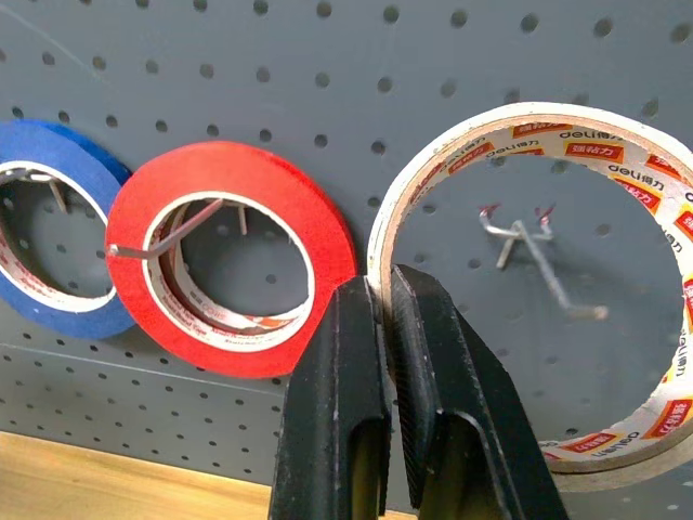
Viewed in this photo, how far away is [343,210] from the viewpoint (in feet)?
0.643

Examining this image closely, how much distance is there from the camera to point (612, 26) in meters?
0.150

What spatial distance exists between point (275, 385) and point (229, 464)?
98 mm

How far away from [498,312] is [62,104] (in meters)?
0.231

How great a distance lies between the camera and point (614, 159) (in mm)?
96

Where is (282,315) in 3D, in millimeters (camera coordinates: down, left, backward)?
(30, 31, -224)

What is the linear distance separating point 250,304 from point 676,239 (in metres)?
0.183

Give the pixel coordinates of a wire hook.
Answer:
(549, 275)

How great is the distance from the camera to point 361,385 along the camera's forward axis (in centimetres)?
6.2

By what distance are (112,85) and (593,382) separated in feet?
0.911

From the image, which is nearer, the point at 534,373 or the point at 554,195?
the point at 554,195

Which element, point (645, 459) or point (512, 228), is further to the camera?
point (512, 228)

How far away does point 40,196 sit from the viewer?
22.5 cm

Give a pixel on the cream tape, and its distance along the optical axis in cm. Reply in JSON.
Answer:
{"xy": [433, 174], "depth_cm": 9.1}

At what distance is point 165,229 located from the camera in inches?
7.79

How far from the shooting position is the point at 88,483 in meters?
0.310

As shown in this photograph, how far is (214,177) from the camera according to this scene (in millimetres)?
177

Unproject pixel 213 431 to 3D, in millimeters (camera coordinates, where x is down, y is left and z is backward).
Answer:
(122, 90, -300)

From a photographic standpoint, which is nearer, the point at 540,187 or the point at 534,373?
the point at 540,187
